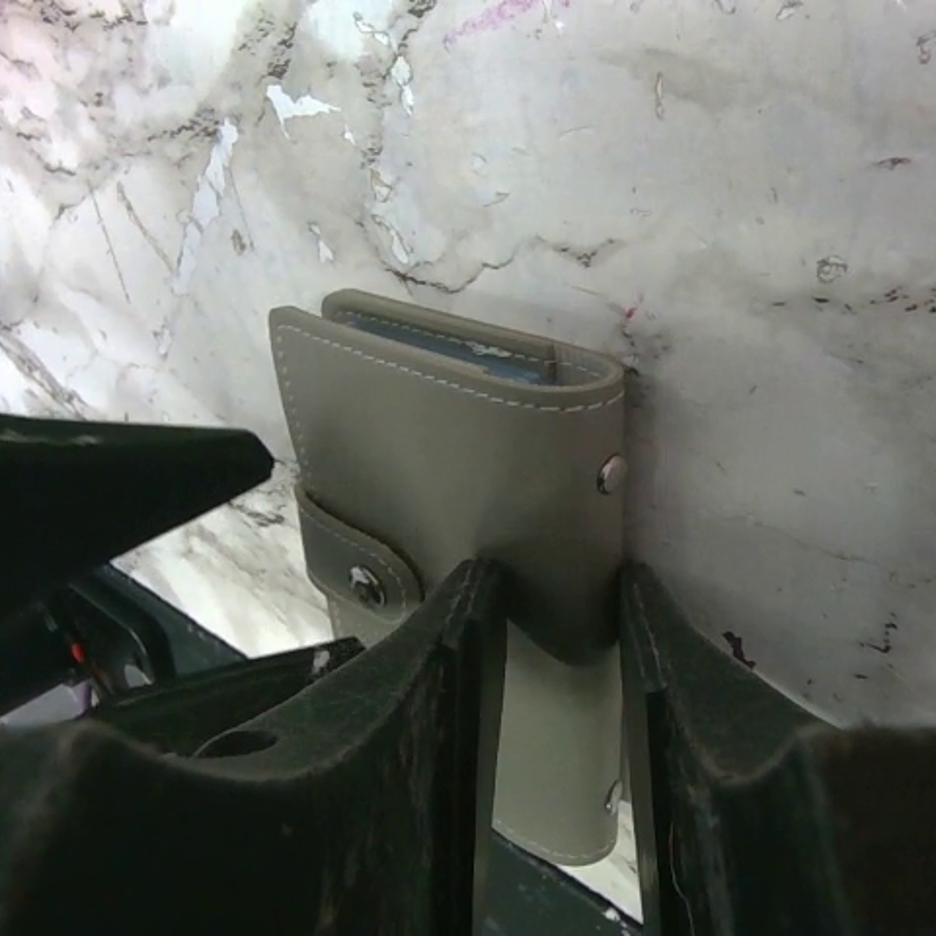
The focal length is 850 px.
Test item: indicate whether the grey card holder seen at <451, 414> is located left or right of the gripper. Left
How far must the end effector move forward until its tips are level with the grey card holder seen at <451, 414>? About 13 mm
